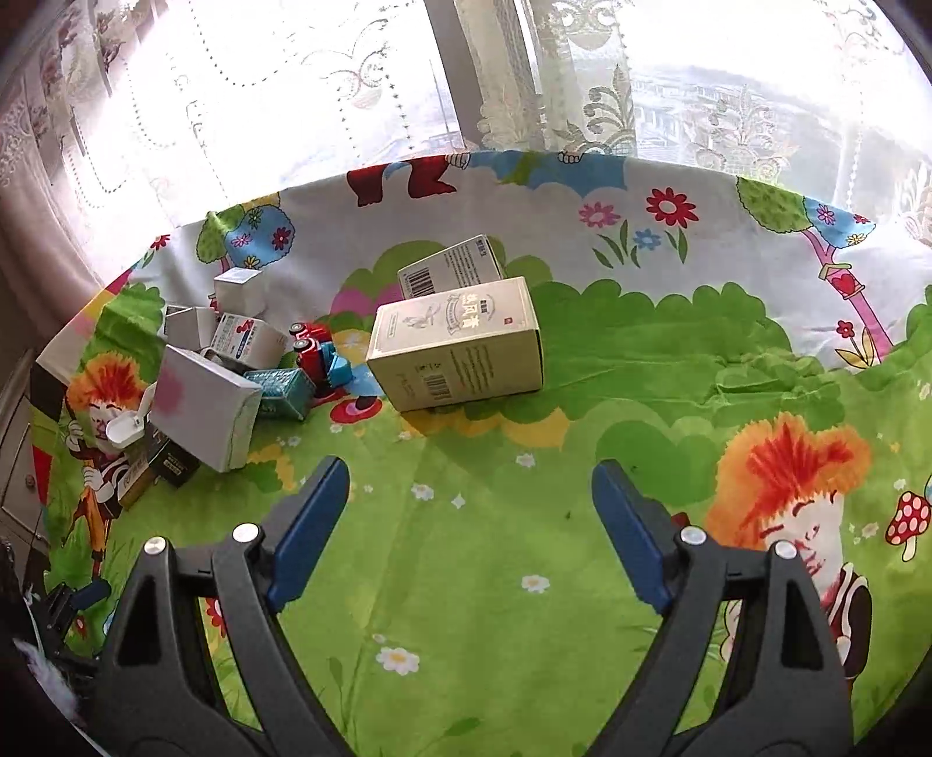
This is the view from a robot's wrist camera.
<question>Does the teal box @ <280, 391> lie within pixel columns 0 to width / 2?
[a] yes
[b] no</question>
<answer>[a]</answer>
<question>Which way should the camera turn, left or right, for the teal box @ <280, 391> to leave the frame before whatever is at the centre of the current view does?
[a] right
[b] left</question>
<answer>[a]</answer>
<question>Which side of the image, left or right, is farther from the red toy car?
[a] left
[b] right</question>
<answer>[b]</answer>
<question>Which half, bottom or top, does the red toy car occupy after the frame is given a three-quarter turn clockwise?
[a] bottom
[b] top</question>
<answer>[a]</answer>
